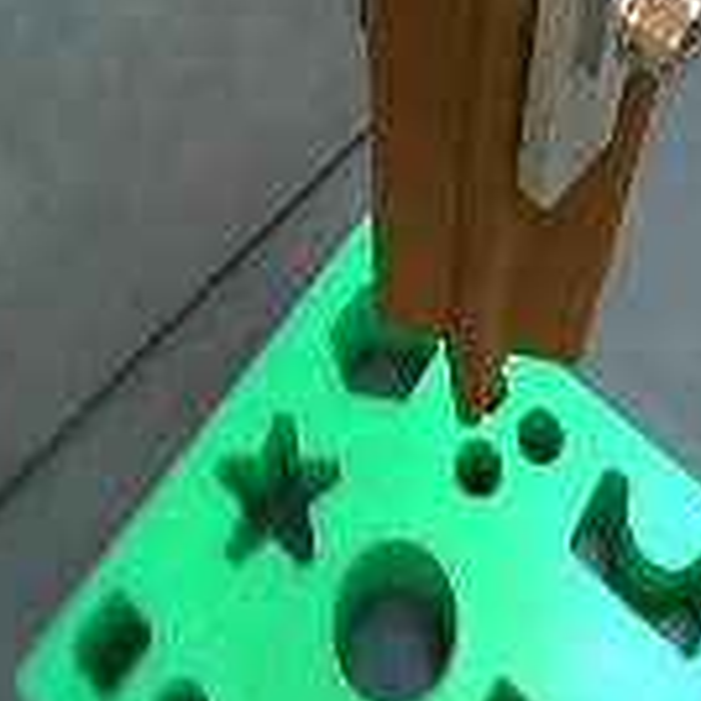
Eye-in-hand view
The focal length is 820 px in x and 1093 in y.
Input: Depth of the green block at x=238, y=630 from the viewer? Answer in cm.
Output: 35.2 centimetres
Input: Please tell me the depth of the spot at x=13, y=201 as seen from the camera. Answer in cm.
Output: 41.7 centimetres
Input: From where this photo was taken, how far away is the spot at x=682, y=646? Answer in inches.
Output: 14.5 inches
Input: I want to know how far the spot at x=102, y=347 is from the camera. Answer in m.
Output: 0.449 metres
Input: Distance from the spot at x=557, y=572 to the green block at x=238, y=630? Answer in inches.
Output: 5.3 inches
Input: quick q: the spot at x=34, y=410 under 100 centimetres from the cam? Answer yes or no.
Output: yes
